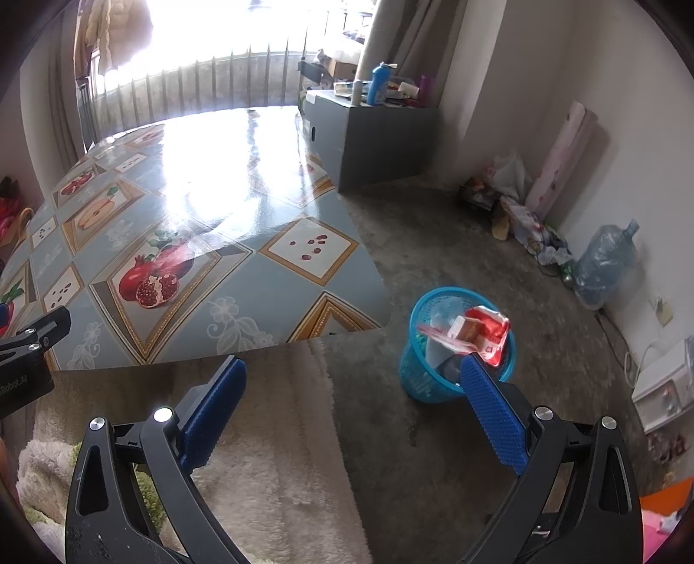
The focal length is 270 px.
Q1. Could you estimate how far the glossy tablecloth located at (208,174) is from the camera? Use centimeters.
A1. 29.5 centimeters

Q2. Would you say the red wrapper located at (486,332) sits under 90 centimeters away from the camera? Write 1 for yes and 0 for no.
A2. 1

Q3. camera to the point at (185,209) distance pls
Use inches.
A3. 9.7 inches

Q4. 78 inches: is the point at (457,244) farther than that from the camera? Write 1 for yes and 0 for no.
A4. 0

